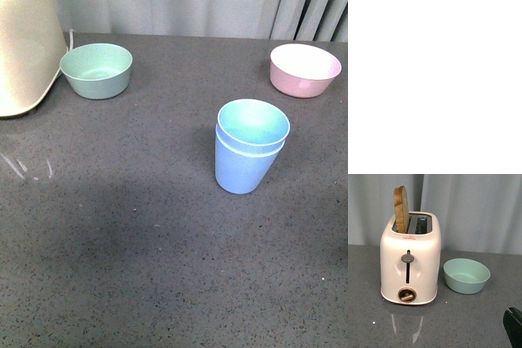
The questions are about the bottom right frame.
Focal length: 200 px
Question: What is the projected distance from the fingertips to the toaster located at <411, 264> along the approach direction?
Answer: approx. 10.2 in

